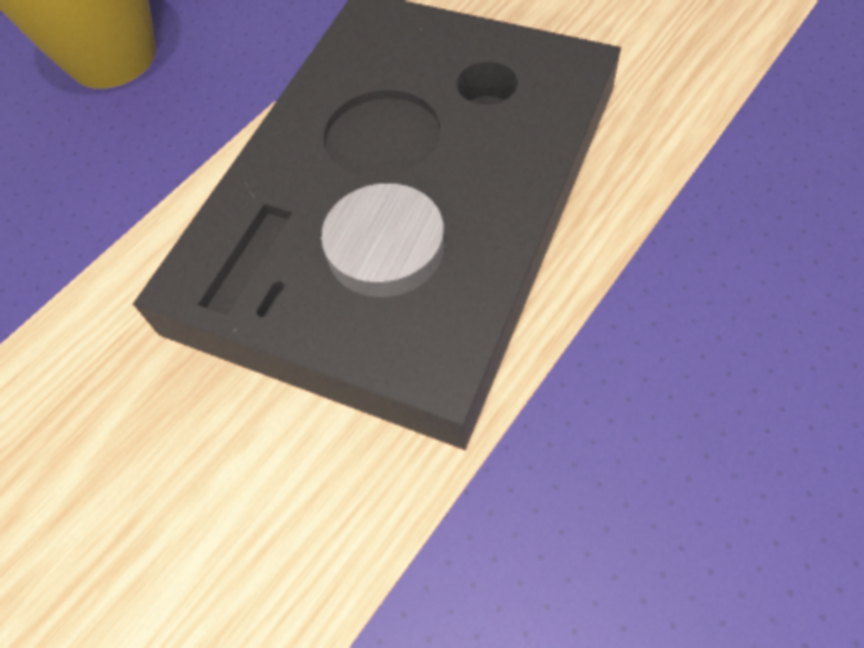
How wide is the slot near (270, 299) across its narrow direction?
Approx. 0.005 m
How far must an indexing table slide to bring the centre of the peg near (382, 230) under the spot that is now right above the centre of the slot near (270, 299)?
Approx. 0.050 m
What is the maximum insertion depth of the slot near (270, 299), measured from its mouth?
Approx. 0.008 m
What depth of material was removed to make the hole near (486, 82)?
Approx. 0.021 m
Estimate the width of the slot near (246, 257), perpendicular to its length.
Approx. 0.014 m
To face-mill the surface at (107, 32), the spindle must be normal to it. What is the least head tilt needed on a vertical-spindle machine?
Approx. 78 deg
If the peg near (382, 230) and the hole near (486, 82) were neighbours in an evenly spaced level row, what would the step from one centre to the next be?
Approx. 0.102 m
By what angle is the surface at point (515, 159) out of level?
Approx. 0 deg
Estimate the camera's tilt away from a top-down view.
Approx. 30 deg
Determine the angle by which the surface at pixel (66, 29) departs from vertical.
Approx. 11 deg
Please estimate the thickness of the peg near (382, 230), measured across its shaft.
Approx. 0.048 m
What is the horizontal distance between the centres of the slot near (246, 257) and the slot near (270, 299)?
Approx. 0.024 m
